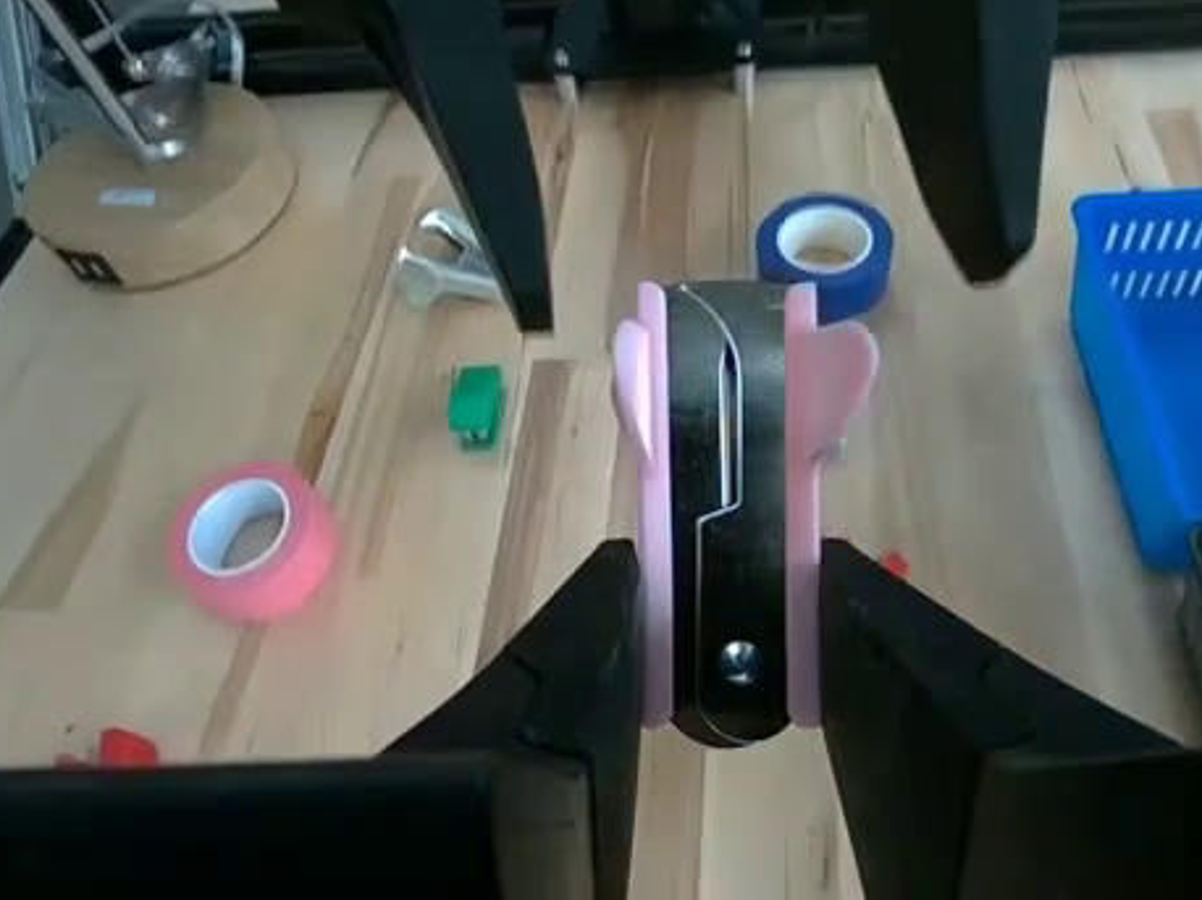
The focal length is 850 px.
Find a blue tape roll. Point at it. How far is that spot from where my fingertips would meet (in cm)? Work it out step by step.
Where the fingertips would meet: at (731, 572), depth ≈ 10.9 cm
Blue tape roll: at (833, 221), depth ≈ 40.4 cm
Forward = object depth − fingertip depth = 40.4 − 10.9 = 29.5 cm
Right of the fingertips ≈ 7.8 cm
Down from the fingertips ≈ -11.7 cm
Distance = √(forward² + right² + down²) = √(29.5² + 7.8² + (-11.7)²) = 32.7 cm
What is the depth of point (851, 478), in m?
0.351
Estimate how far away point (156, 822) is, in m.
0.035
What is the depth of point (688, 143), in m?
0.487
